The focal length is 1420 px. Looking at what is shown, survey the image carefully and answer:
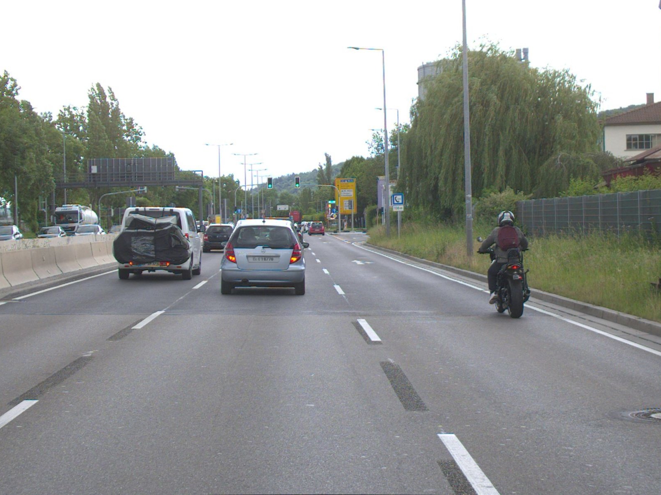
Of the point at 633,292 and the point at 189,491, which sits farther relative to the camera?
the point at 633,292

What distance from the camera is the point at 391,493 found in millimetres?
8069

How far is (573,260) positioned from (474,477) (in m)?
27.7

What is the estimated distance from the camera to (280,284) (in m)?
28.4

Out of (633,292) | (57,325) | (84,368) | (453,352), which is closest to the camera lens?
(84,368)

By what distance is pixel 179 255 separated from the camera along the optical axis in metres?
34.0

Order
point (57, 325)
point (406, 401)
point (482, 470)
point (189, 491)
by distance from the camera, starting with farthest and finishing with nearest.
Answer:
point (57, 325) > point (406, 401) > point (482, 470) > point (189, 491)

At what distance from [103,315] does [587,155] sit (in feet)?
187

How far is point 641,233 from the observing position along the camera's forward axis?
35.6 meters

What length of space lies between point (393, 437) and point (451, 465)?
1201mm

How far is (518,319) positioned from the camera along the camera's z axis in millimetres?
22476

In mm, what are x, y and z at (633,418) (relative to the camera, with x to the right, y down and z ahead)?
(2389, 1342, 11177)

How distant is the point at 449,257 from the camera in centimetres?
5008

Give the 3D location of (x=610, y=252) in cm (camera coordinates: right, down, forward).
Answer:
(704, 11, 3574)

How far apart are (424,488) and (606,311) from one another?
15068 mm

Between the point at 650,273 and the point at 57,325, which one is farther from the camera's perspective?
the point at 650,273

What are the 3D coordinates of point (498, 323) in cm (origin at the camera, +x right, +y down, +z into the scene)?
(255, 115, 2153)

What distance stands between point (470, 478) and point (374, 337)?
10.2 meters

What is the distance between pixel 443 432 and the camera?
10357 millimetres

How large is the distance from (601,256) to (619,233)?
842mm

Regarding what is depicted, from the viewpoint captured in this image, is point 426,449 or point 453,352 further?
point 453,352

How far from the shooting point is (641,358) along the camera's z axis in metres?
16.2

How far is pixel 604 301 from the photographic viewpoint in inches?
953
